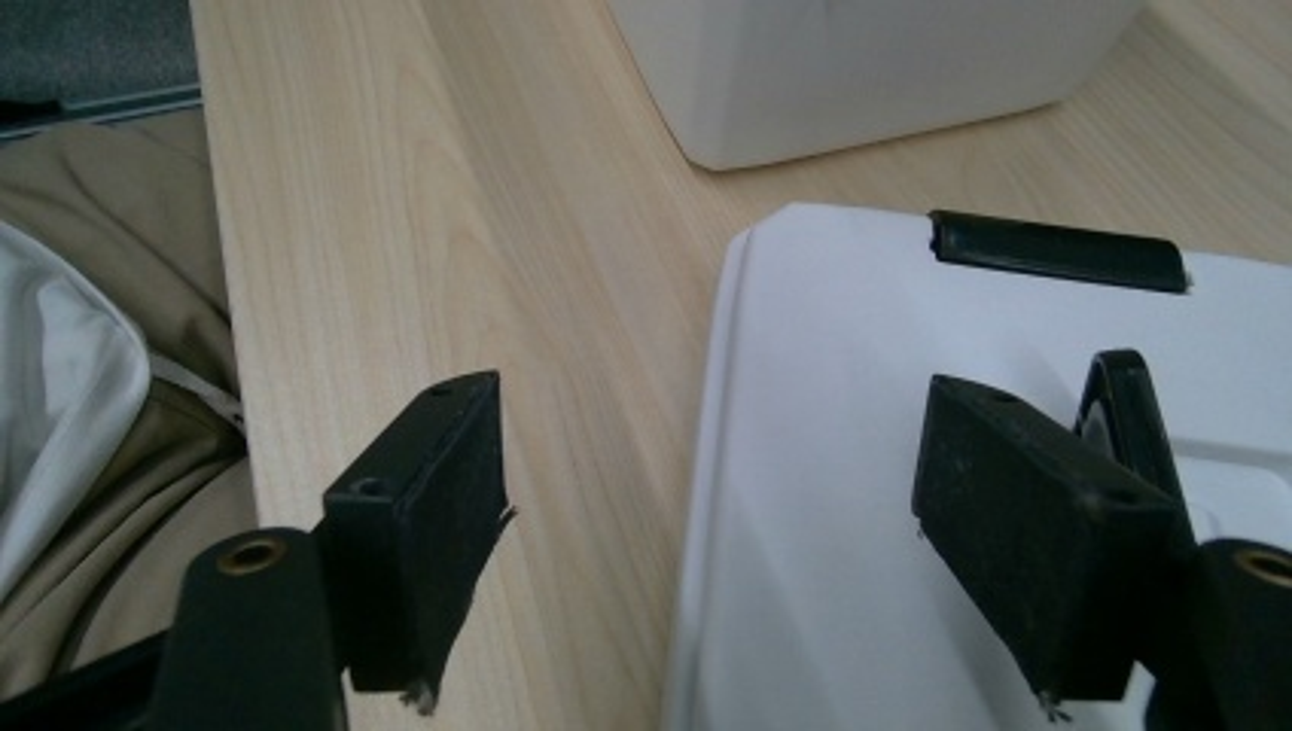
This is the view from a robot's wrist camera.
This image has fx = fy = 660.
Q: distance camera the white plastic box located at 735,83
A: ~0.186 m
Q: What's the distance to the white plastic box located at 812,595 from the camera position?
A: ~0.137 m
